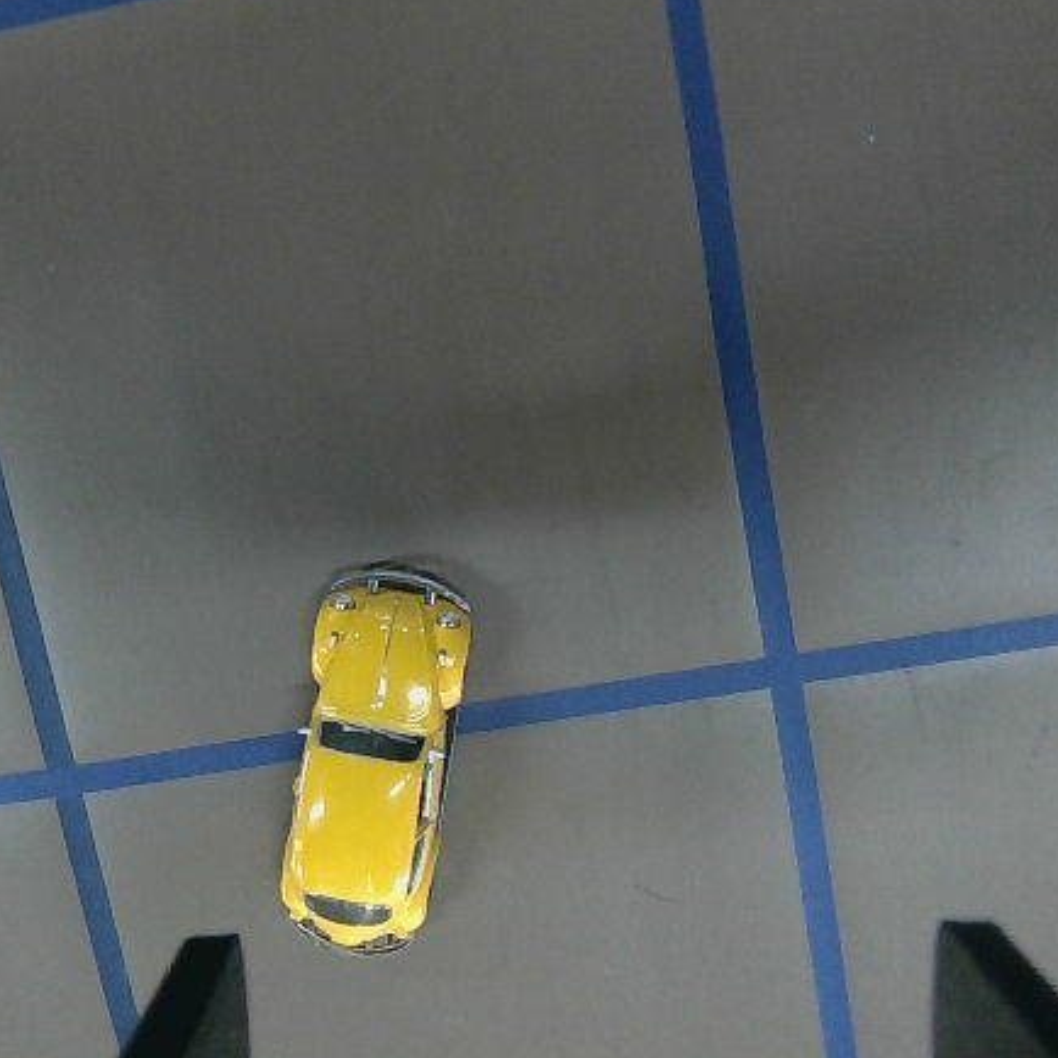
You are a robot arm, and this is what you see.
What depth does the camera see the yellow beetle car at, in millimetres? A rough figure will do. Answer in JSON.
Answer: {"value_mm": 339}
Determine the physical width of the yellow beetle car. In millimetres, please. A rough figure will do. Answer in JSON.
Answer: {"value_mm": 42}
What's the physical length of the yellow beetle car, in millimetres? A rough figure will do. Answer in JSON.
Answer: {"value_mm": 121}
